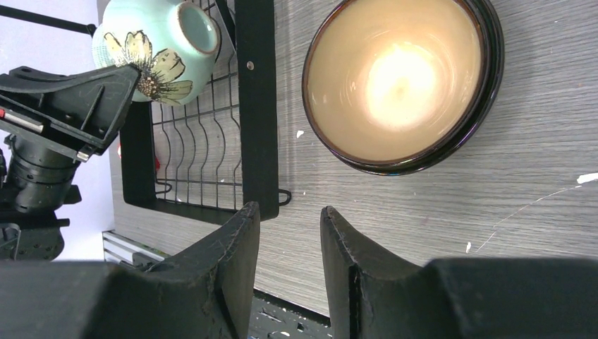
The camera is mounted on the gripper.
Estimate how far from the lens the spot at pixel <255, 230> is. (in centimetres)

12.3 centimeters

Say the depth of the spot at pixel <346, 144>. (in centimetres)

20.0 centimeters

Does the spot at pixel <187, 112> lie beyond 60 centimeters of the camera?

no

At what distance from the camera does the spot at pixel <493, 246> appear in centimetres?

21.2 centimeters

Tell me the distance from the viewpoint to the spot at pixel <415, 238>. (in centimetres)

24.9 centimeters

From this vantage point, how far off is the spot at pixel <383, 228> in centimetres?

26.7 centimeters

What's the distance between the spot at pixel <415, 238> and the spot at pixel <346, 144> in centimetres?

10.8 centimeters

